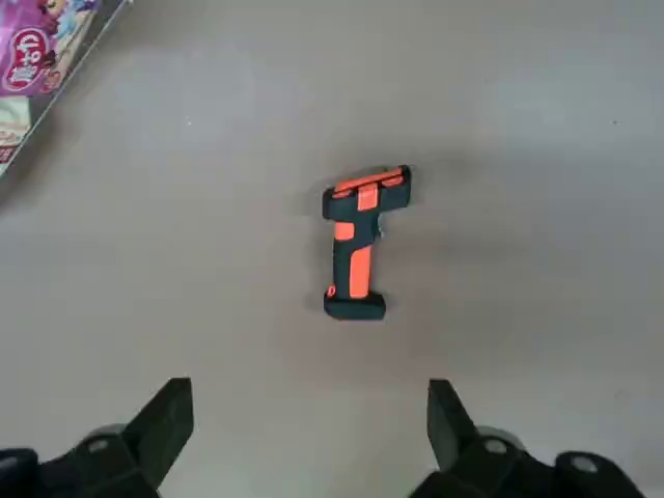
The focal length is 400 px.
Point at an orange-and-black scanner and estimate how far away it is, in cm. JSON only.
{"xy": [354, 202], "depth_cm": 44.7}
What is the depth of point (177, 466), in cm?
62.1
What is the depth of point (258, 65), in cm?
45.3
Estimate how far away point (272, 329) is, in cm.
55.4
